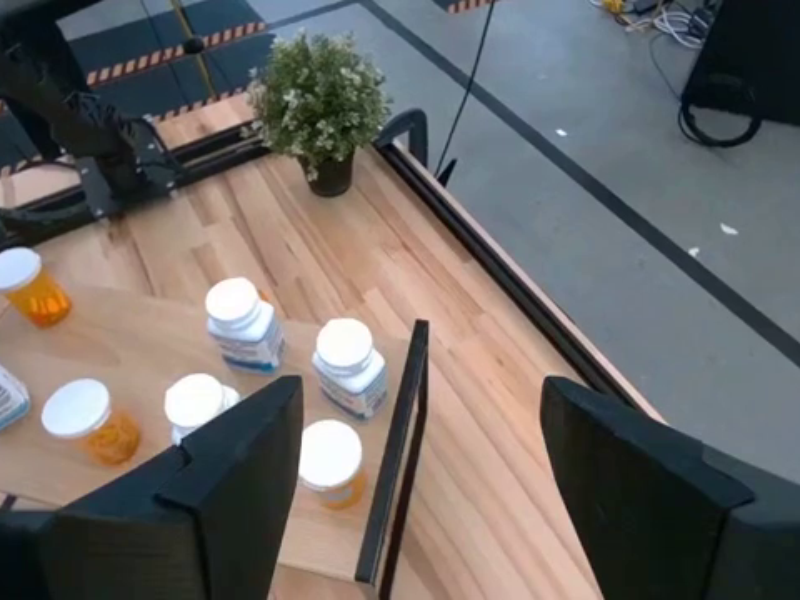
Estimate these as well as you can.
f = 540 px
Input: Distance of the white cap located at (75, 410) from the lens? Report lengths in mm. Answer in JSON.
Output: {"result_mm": 376}
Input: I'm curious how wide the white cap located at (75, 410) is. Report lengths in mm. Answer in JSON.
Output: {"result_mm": 47}
